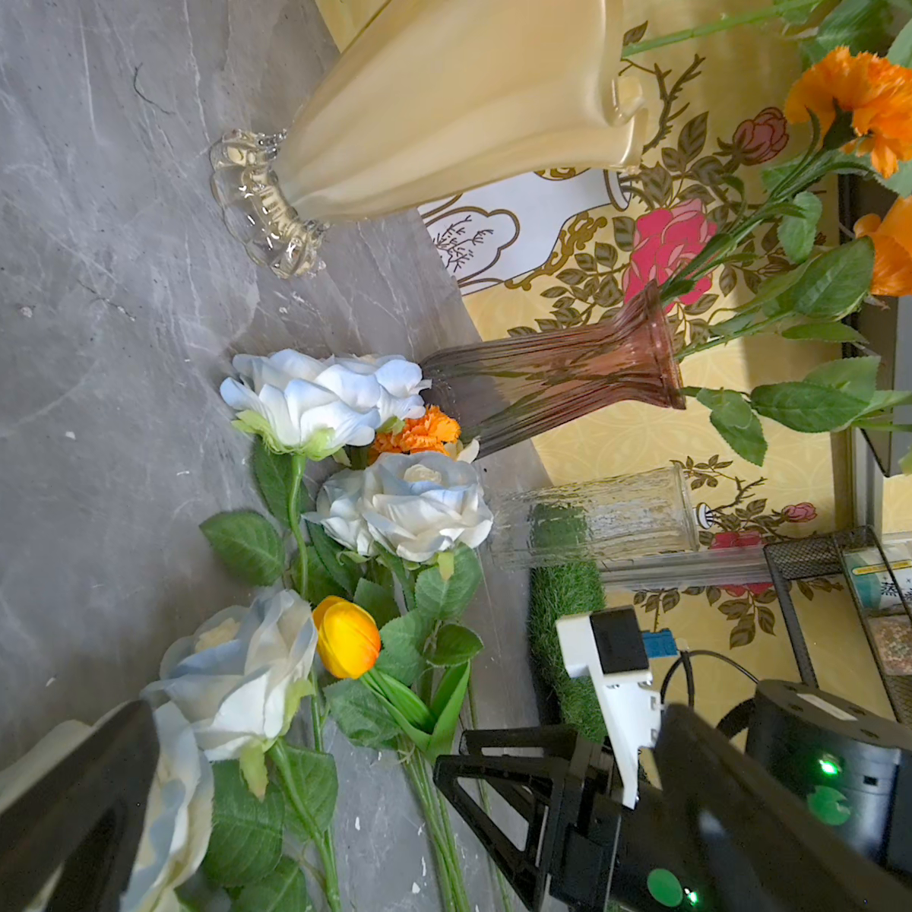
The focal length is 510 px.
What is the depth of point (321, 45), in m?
0.470
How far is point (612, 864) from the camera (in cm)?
24.6
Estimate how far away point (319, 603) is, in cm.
30.6
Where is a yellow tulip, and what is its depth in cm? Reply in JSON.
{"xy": [346, 638], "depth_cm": 27.0}
